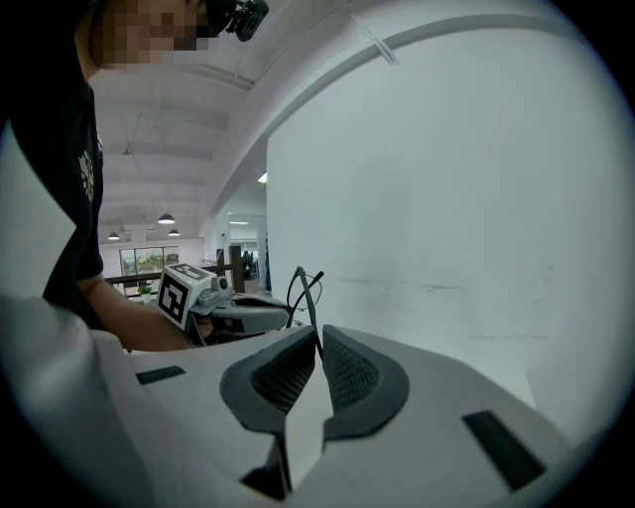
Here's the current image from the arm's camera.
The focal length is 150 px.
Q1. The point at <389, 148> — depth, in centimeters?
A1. About 43.5 cm from the camera.

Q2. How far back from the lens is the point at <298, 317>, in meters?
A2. The point at <298, 317> sits about 0.854 m away.

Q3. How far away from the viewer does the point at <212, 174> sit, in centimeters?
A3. Depth: 250.9 cm.

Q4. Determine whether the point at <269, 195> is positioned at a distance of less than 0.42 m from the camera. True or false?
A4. false

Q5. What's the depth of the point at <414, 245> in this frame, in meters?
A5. The camera is 0.423 m from the point at <414, 245>.

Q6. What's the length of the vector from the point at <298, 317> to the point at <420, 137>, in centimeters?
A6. Roughly 102.2 cm.

